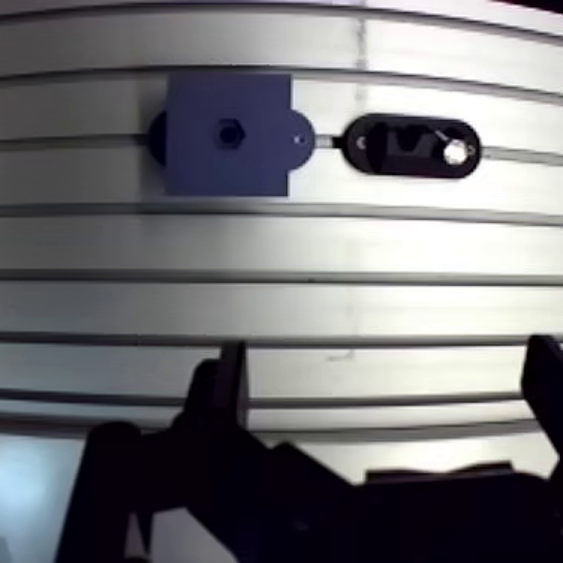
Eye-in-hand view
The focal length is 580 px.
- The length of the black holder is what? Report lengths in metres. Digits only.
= 0.110
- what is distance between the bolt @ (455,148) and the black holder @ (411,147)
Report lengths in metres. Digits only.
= 0.031
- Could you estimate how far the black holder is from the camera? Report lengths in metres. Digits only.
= 0.375
